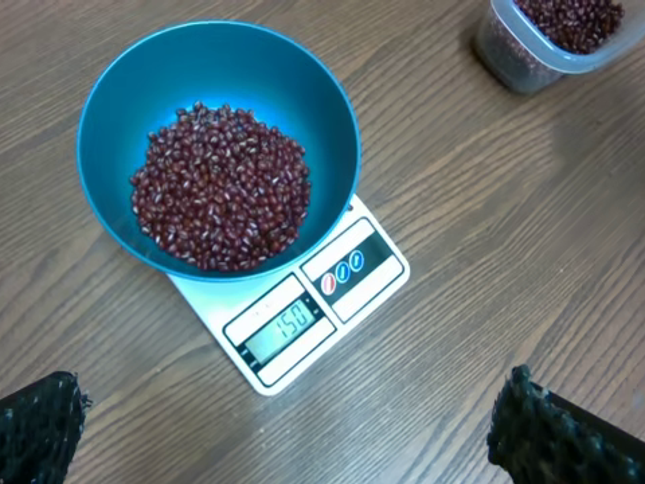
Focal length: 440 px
Is the gripper lined up with the blue bowl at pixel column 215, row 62 to within 3cm? True or false?

false

Does the white scale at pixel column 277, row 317 sit on the left-hand side of the gripper in this picture? True or false?

true

What forward advance puts the fingertips level with the blue bowl, in cm? Roughly is fine.

26cm along the approach axis.

If we only count the gripper's forward direction, how far is the white scale from the fingertips, in cm? Roughly is fine.

Estimated 19cm.

